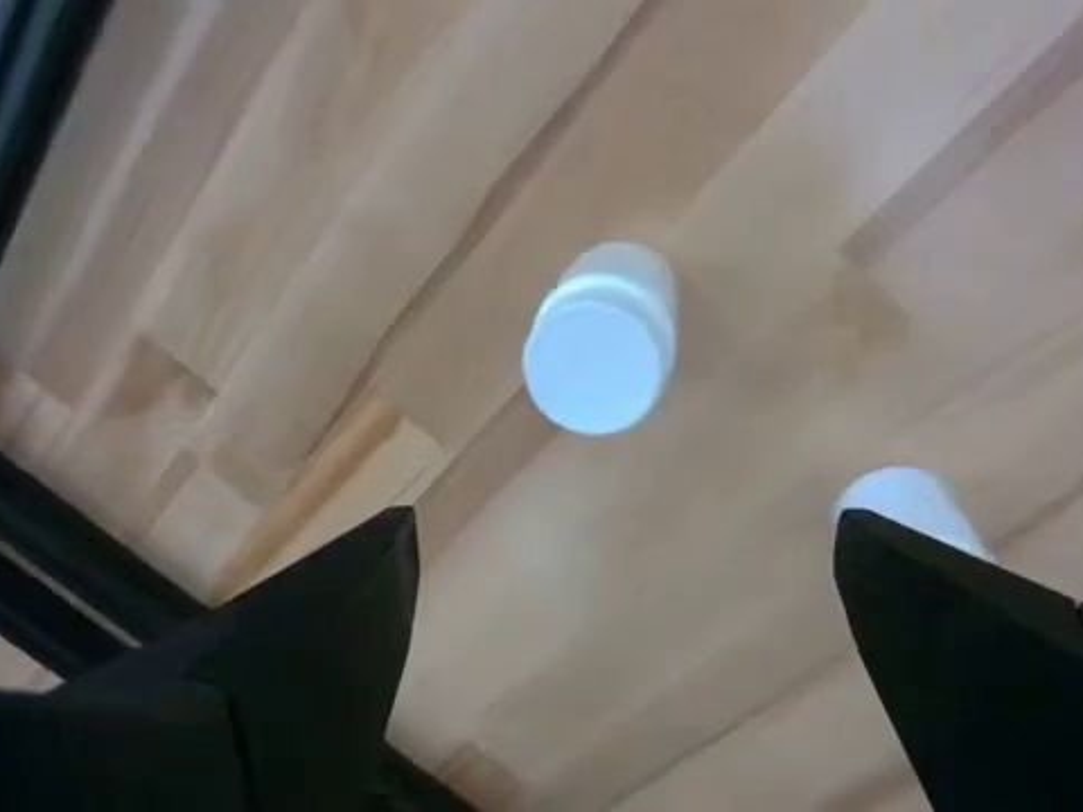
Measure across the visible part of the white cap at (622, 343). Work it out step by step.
Actual size ≈ 3.5 cm
Edges: (537, 315), (672, 360)
Size in pixels = √((672 − 537)² + (360 − 315)²) = 142 px
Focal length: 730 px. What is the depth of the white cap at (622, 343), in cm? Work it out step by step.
Depth = focal length × actual size / size in pixels = 730 × 3.5 / 142 = 18.0 cm
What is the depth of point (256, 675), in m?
0.06
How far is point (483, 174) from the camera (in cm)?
25.6
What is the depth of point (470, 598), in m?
0.32
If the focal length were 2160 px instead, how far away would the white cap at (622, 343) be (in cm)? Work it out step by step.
Depth = focal length × actual size / size in pixels = 2160 × 3.5 / 142 = 53.2 cm
